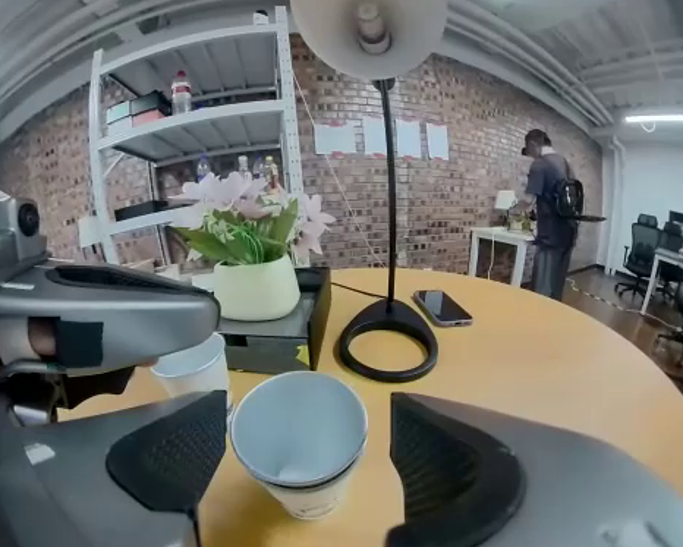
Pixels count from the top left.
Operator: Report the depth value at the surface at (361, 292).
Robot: About 0.538 meters
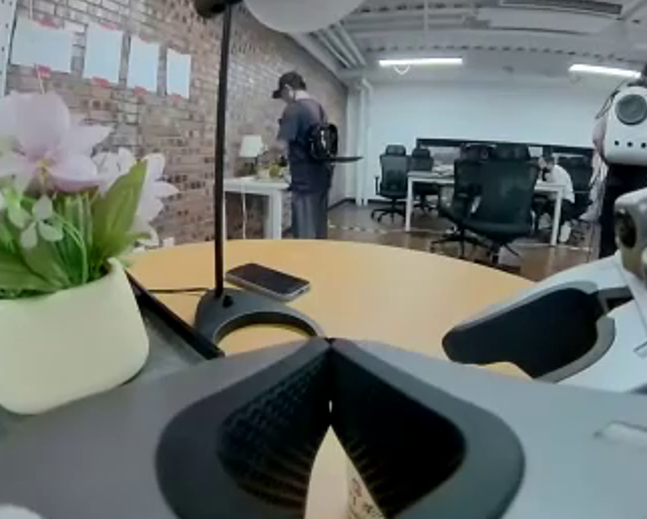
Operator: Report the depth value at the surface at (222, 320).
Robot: About 0.371 meters
